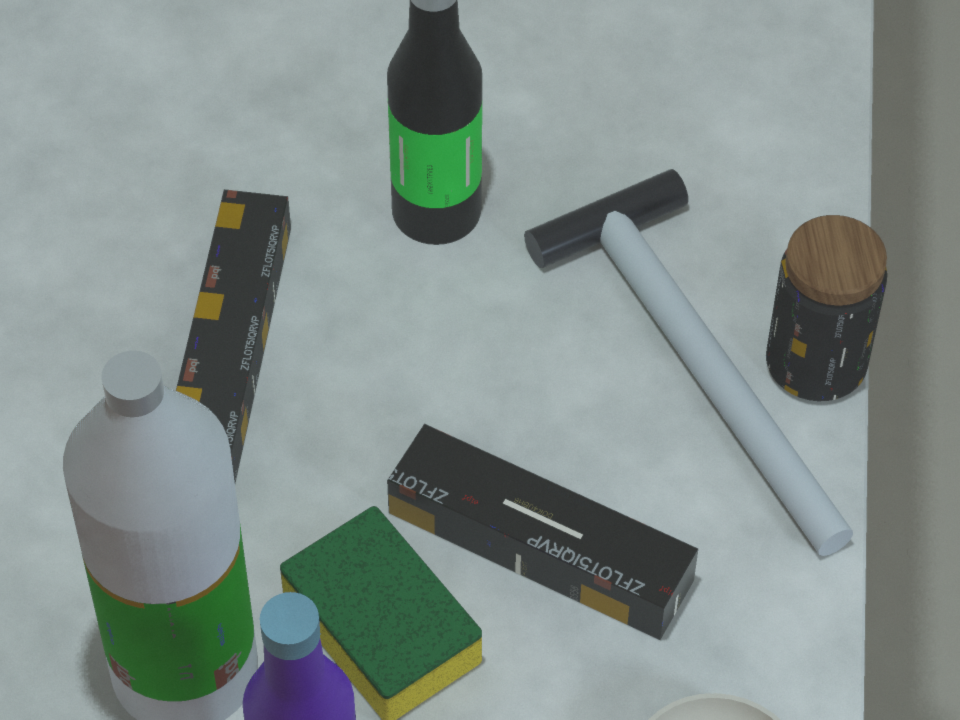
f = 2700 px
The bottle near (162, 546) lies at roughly 1.41 m from the camera.
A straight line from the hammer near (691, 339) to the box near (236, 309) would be 0.29 m long.
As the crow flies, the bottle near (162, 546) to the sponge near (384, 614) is 0.22 m.
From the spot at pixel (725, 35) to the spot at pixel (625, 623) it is 0.48 m.
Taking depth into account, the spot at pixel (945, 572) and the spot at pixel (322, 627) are 1.17 m apart.
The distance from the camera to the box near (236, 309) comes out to 1.71 m.
